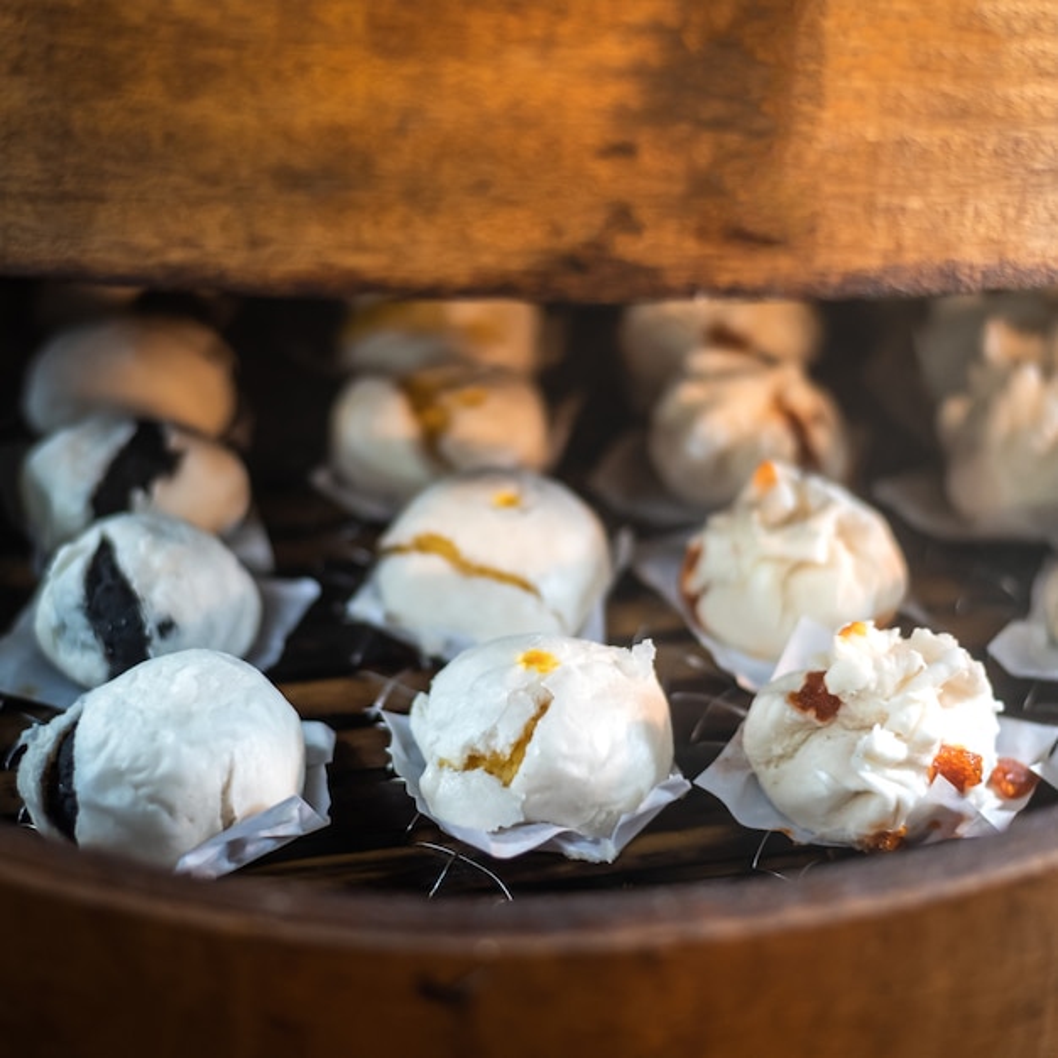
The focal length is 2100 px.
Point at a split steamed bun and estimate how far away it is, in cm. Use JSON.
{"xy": [163, 758], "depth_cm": 52.7}
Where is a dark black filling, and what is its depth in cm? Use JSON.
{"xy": [114, 610], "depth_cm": 59.1}
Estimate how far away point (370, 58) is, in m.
0.528
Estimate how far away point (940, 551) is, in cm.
67.4
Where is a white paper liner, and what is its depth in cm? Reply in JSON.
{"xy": [528, 832], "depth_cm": 53.8}
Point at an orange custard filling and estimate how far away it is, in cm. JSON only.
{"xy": [457, 560], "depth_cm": 62.3}
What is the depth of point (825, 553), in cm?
61.3
